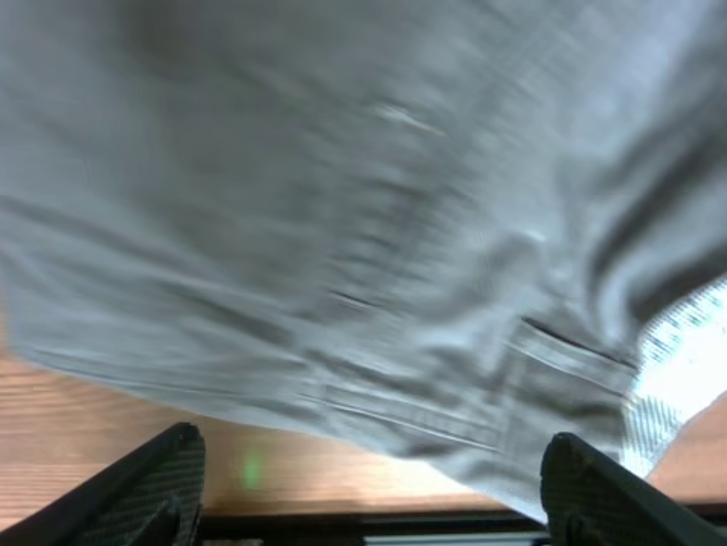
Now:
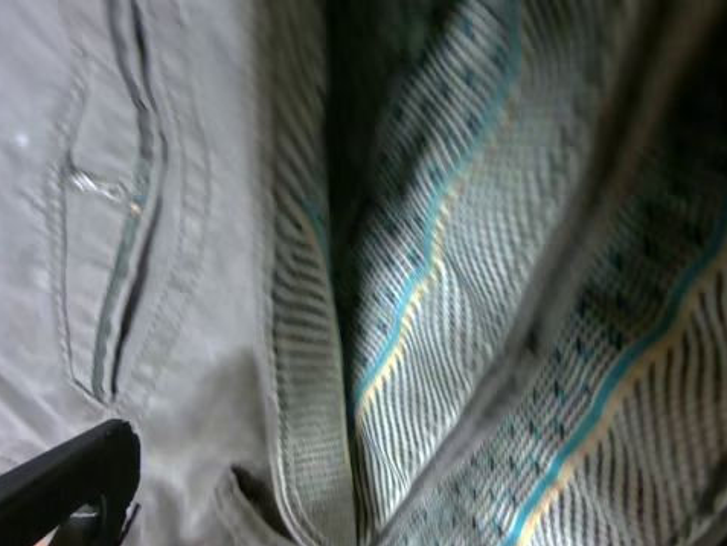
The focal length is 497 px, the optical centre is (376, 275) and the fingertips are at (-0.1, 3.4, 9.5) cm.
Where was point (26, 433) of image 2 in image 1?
[265, 350]
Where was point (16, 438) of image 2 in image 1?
[247, 358]
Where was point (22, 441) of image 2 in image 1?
[255, 358]
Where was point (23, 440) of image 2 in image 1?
[258, 356]
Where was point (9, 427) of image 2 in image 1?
[239, 350]
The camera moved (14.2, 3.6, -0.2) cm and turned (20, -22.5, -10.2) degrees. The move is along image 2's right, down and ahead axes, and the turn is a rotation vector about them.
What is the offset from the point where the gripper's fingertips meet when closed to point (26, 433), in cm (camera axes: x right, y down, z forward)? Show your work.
In image 1: (265, 350)
Lens distortion: small
With the camera's turn undone = (265, 350) rotated by (-20, 22.5, 10.2) degrees = (433, 538)
Shift in x = 433 − 26 = 407 px
Pixels from centre = 433 − 376 = 57 px
Depth = (focal length × move right − pixels from centre × move ahead) / shift = (497 × 14.2 − 57 × (-0.2)) / 407 = (7057.4 − (-11.4)) / 407 = 7068.8 / 407 = 17.4 cm
Right of the camera ≈ -12.4 cm
Down from the camera ≈ 5.6 cm
From the fingertips = (right, down, depth) − fingertips = (-12.4, 5.6, 17.4) − (-0.1, 3.4, 9.5) = (-12.3, 2.2, 7.9) cm
If I closed now, would that point be between the fingertips? no
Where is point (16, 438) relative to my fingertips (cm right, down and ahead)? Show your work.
In image 1: (247, 358)
Lens distortion: small
With the camera's turn undone = (247, 358) rotated by (-20, 22.5, 10.2) degrees = (412, 541)
Shift in x = 412 − 16 = 396 px
Pixels from centre = 412 − 376 = 36 px
Depth = (focal length × move right − pixels from centre × move ahead) / shift = (497 × 14.2 − 36 × (-0.2)) / 396 = (7057.4 − (-7.2)) / 396 = 7064.6 / 396 = 17.8 cm
Right of the camera ≈ -13.1 cm
Down from the camera ≈ 5.9 cm
From the fingertips = (right, down, depth) − fingertips = (-13.1, 5.9, 17.8) − (-0.1, 3.4, 9.5) = (-13.0, 2.5, 8.3) cm
If I closed now, would that point be between the fingertips? no
